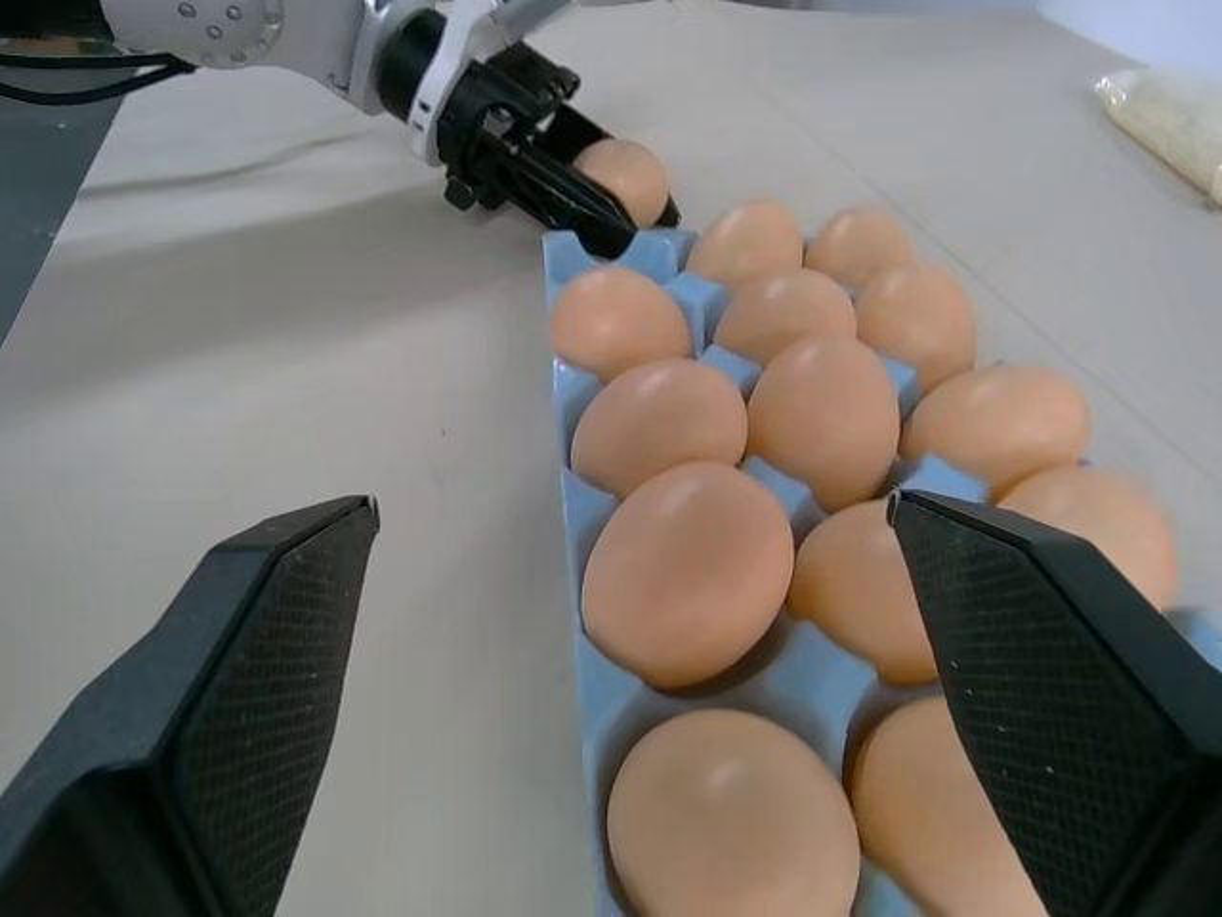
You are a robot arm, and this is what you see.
Judging by the image, how wide do you think the held egg is? Answer in metres. No need to be exact.

approx. 0.04 m

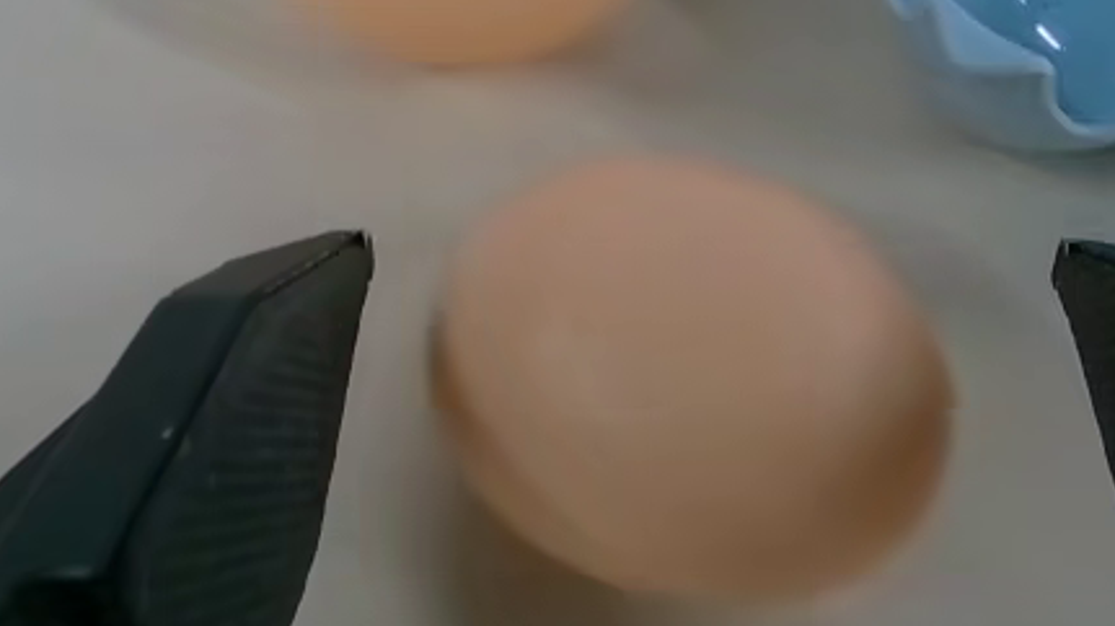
Judging by the image, how wide do you think the loose egg is? Answer in metres. No need to be exact.

approx. 0.05 m

